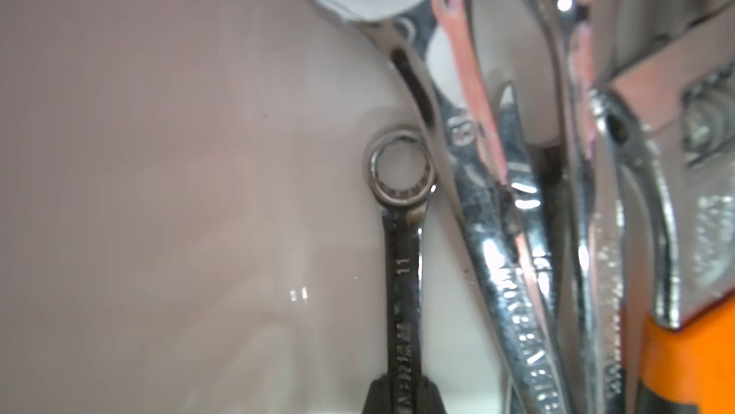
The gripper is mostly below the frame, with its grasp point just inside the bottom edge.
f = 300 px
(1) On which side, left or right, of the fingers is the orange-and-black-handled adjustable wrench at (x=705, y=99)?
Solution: right
